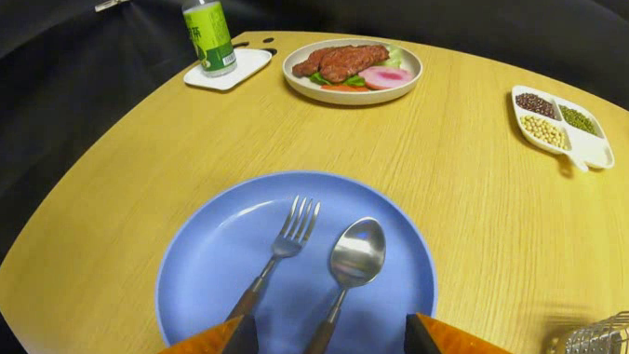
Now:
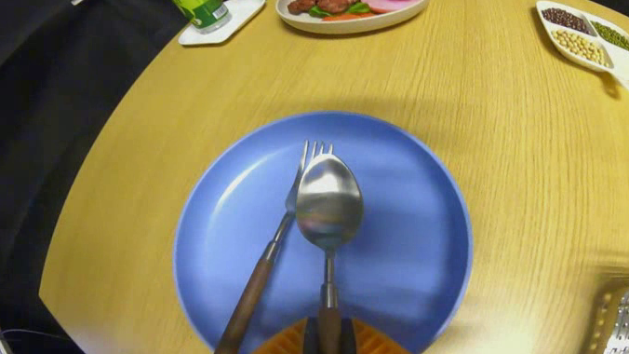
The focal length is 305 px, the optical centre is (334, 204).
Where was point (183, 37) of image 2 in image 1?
[188, 76]
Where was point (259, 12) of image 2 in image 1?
[264, 67]
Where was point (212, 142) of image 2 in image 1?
[205, 182]
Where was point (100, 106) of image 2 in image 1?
[86, 122]
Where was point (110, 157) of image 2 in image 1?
[96, 175]
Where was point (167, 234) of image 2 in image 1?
[146, 259]
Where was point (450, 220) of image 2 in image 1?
[419, 273]
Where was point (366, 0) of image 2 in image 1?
[363, 74]
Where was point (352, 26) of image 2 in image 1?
[347, 98]
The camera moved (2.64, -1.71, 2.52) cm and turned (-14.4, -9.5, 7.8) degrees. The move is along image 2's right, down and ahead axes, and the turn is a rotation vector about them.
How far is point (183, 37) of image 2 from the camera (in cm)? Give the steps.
In image 1: (188, 76)
Lens distortion: too large to triangulate
Estimated depth ≈ 38.5 cm
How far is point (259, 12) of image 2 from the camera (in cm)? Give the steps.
In image 1: (264, 67)
Lens distortion: too large to triangulate
Estimated depth ≈ 36.7 cm
